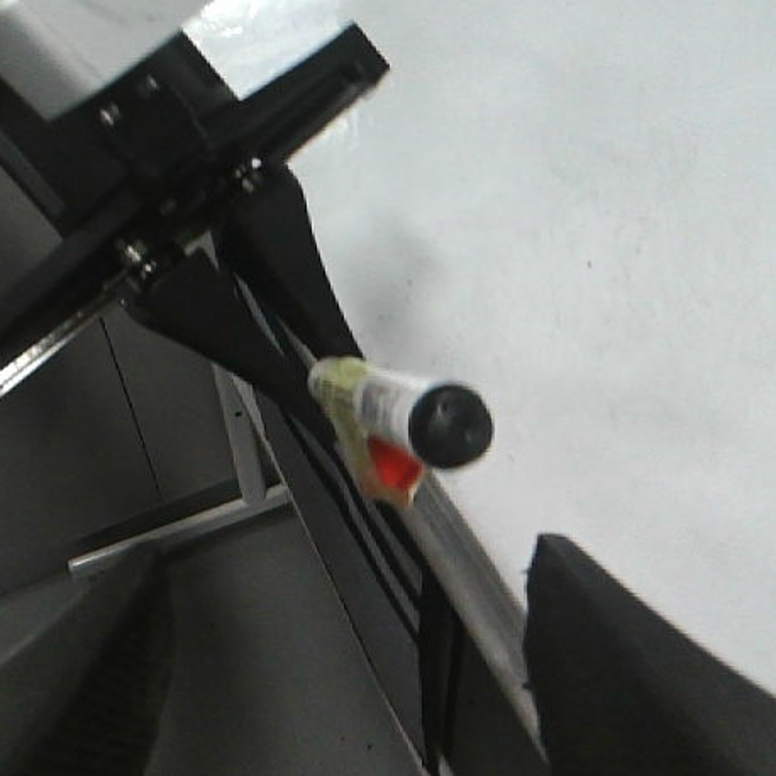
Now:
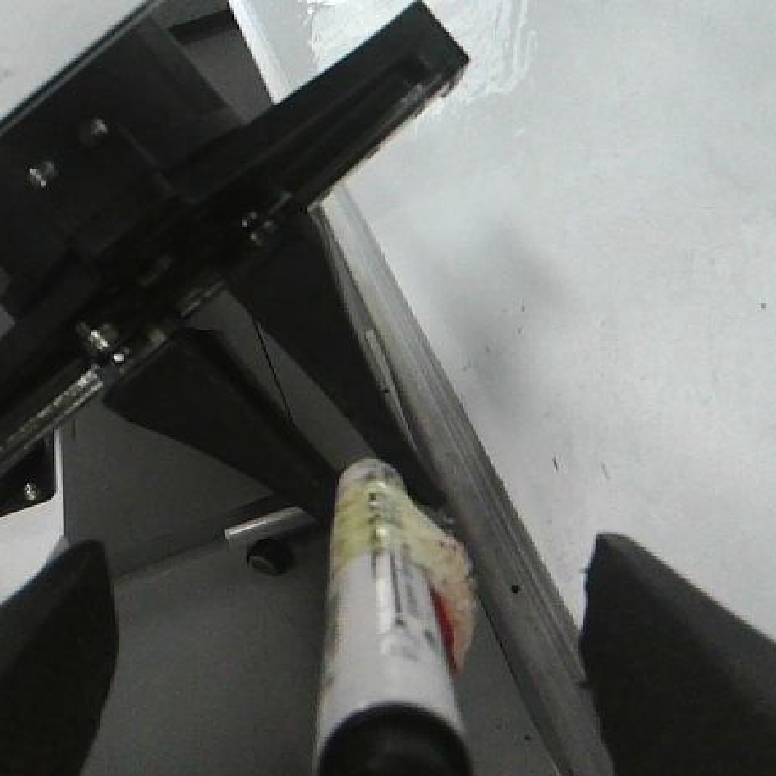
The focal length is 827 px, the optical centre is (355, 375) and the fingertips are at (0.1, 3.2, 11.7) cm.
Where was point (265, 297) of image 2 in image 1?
[256, 229]
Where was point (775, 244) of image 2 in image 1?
[596, 220]
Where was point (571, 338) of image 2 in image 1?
[449, 300]
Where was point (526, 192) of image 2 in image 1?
[407, 194]
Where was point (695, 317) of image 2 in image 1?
[541, 277]
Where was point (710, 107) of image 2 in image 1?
[546, 123]
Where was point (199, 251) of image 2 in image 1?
[197, 196]
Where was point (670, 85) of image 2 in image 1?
[515, 108]
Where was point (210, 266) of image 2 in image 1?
[200, 213]
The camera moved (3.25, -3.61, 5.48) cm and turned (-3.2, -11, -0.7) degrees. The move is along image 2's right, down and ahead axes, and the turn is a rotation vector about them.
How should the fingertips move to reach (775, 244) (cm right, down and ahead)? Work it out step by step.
Same point in image 1: (596, 220)
Lens distortion: small
Corrected for the turn = (596, 220) rotated by (3.2, 11, 0.7) degrees = (788, 161)
Parallax in y = 161 − 244 = -83 px
Pixels from centre = 161 − 375 = -214 px
Depth = (focal length × move down − pixels from centre × move ahead) / parallax = (827 × (-3.61) − (-214) × 5.48) / (-83) = (-2985.47 − (-1172.72)) / (-83) = -1812.75 / (-83) = 21.8 cm
Right of the camera = (x − centre x) × depth / focal length = (775 − 355) × 21.8 / 827 = 11.1 cm
Down from the camera = (y − centre y) × depth / focal length = (244 − 375) × 21.8 / 827 = -3.5 cm
From the fingertips = (right, down, depth) − fingertips = (11.1, -3.5, 21.8) − (0.1, 3.2, 11.7) = (11.0, -6.7, 10.1) cm
If I closed now, would that point be between the fingertips? no
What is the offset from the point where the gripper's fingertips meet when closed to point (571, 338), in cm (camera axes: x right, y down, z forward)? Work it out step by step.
Same point in image 1: (449, 300)
Lens distortion: small
Corrected for the turn = (449, 300) rotated by (3.2, 11, 0.7) degrees = (618, 251)
Parallax in y = 251 − 338 = -87 px
Pixels from centre = 251 − 375 = -124 px
Depth = (focal length × move down − pixels from centre × move ahead) / parallax = (827 × (-3.61) − (-124) × 5.48) / (-87) = (-2985.47 − (-679.52)) / (-87) = -2305.95 / (-87) = 26.5 cm
Right of the camera = (x − centre x) × depth / focal length = (571 − 355) × 26.5 / 827 = 6.9 cm
Down from the camera = (y − centre y) × depth / focal length = (338 − 375) × 26.5 / 827 = -1.2 cm
From the fingertips = (right, down, depth) − fingertips = (6.9, -1.2, 26.5) − (0.1, 3.2, 11.7) = (6.8, -4.4, 14.8) cm
If I closed now, would that point be between the fingertips? no
